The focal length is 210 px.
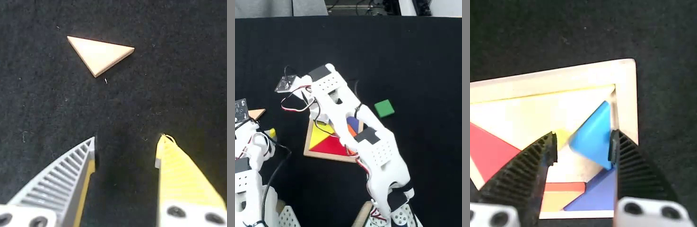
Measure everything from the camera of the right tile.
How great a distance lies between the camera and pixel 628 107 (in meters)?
0.125

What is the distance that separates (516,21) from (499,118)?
2.30 inches

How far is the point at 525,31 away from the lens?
4.39 inches

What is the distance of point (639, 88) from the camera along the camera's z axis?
0.126 m

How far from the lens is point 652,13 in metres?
0.107

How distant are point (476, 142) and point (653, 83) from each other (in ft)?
0.390

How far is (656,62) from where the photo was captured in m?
0.119

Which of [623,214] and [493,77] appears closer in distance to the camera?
[623,214]

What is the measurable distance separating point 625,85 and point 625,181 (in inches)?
2.00

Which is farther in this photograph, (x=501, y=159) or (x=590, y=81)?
(x=501, y=159)

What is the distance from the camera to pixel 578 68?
11.6 cm

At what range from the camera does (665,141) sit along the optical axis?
0.144 meters

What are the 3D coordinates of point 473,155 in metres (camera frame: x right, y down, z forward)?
(-0.077, 0.029, 0.147)

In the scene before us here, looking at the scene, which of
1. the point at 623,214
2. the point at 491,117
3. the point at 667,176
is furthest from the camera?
the point at 667,176

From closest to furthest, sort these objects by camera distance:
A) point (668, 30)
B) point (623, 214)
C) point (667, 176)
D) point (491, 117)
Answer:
point (623, 214) < point (668, 30) < point (491, 117) < point (667, 176)

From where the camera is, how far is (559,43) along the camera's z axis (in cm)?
11.4

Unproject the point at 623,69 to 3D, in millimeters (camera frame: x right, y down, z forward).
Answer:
(21, -23, 113)

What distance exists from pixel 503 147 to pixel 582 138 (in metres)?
0.056

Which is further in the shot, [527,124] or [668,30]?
[527,124]

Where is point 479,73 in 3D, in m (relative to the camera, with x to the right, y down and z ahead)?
(-0.061, -0.024, 0.124)

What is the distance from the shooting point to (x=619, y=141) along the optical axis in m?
0.119

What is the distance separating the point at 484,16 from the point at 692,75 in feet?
0.379

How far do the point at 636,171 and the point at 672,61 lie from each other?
62mm
